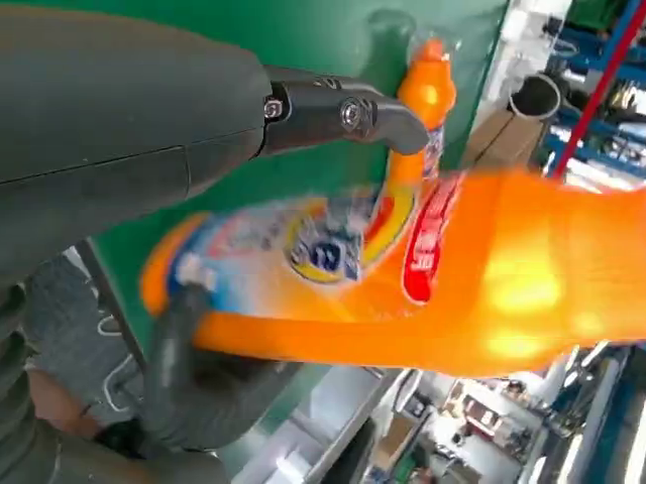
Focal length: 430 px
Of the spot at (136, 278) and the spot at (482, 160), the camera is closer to the spot at (136, 278).
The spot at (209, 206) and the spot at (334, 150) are 20 centimeters apart.
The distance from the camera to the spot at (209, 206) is 39 centimeters.
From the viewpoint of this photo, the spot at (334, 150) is 52 centimeters away.
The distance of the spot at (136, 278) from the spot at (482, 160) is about 79 centimeters.
